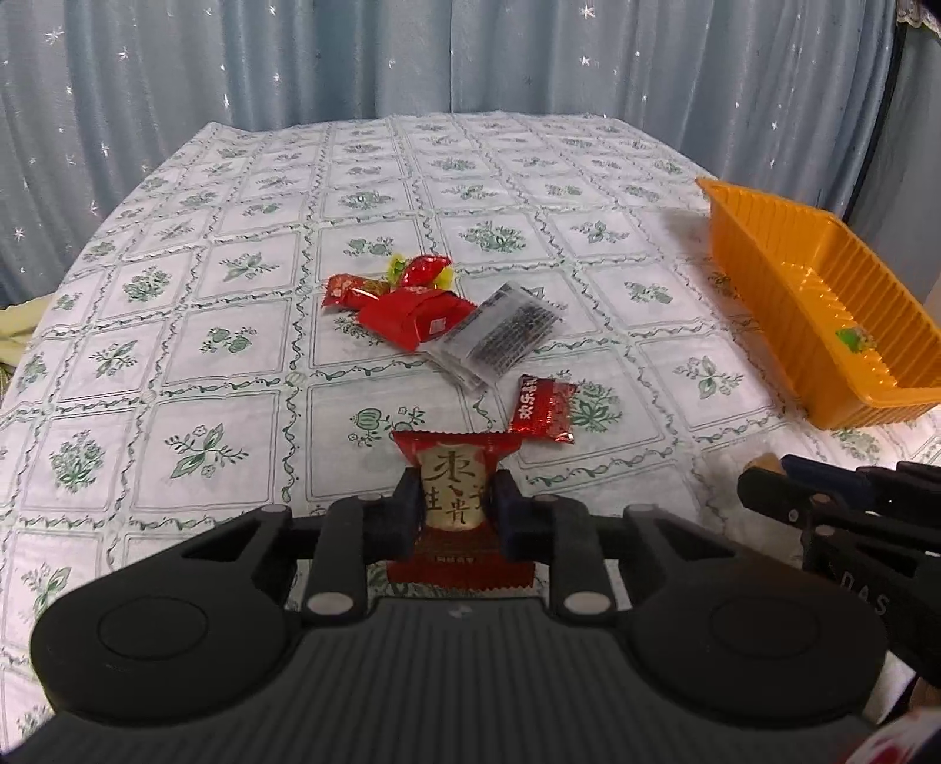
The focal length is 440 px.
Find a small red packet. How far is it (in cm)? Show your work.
Position in the image: (544, 404)
Edge pixels: (517, 404), (570, 413)
Size in pixels = √((570 − 517)² + (413 − 404)²) = 54 px
Actual size ≈ 2.8 cm
Depth = focal length × actual size / size in pixels = 440 × 2.8 / 54 = 22.8 cm
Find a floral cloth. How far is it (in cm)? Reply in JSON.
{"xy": [184, 354], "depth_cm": 25.1}
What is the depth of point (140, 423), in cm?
21.0
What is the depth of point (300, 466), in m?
0.202
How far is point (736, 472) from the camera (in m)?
0.202
